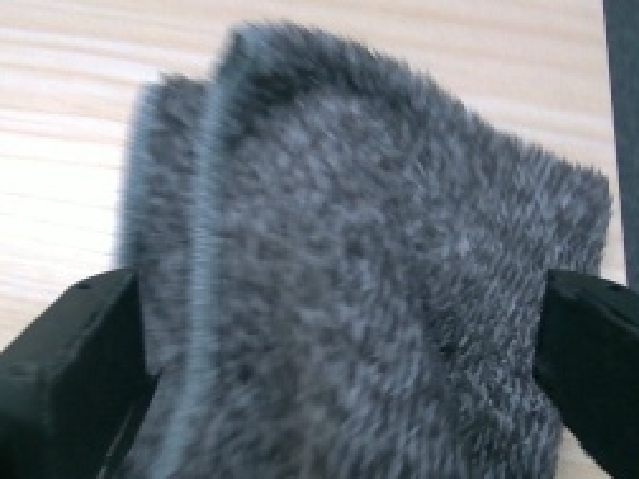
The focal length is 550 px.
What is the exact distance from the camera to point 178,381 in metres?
0.131

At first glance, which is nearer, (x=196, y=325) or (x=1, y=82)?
(x=196, y=325)

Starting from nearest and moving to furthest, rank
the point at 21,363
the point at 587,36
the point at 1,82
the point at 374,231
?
1. the point at 21,363
2. the point at 374,231
3. the point at 1,82
4. the point at 587,36

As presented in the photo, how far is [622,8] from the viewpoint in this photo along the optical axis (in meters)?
1.128

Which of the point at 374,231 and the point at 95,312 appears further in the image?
the point at 374,231

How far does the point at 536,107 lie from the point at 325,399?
141 millimetres

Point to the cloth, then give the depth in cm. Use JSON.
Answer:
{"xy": [363, 277], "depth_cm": 11.8}

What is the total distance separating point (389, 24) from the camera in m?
0.213

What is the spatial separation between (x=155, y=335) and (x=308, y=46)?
86mm

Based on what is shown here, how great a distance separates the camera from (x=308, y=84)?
151 mm

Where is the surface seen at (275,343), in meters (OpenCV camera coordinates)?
(-0.010, 0.024, 0.126)

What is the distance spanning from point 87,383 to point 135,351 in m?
0.018

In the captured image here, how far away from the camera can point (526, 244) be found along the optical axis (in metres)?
0.151

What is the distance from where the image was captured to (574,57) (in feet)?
0.685

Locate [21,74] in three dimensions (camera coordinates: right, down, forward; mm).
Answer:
(-107, -59, 194)

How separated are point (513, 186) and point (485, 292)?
3.4cm

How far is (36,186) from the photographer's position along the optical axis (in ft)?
0.562

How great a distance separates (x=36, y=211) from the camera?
167 mm
